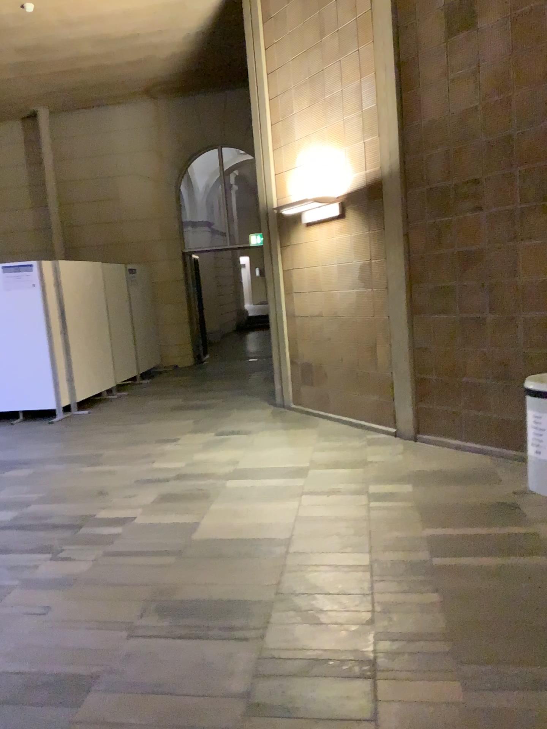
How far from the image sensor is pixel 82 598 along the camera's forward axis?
9.59 ft

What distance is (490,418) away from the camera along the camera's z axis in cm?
461

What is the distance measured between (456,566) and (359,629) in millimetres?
711

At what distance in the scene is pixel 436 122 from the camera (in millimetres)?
4629

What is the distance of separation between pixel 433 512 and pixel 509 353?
1.47 meters

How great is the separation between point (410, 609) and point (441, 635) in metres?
0.22

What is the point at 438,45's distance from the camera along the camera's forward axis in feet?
14.9

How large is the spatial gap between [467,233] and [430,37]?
152 cm

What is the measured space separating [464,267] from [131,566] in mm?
3174

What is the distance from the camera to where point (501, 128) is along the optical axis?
4.22 metres

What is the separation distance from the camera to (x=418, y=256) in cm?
491

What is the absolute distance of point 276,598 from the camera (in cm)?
281

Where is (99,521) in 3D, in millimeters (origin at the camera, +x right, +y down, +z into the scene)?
(-1110, 1060, 3891)

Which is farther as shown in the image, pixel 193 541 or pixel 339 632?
pixel 193 541

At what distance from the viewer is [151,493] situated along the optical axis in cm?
436

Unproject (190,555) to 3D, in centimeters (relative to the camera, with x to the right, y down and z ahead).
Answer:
(-45, 109, 331)

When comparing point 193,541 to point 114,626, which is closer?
point 114,626

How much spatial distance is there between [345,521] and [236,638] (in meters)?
1.27

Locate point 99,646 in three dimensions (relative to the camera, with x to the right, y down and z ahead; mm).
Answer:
(-719, 1208, 2518)

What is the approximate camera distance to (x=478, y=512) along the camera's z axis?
3578 millimetres
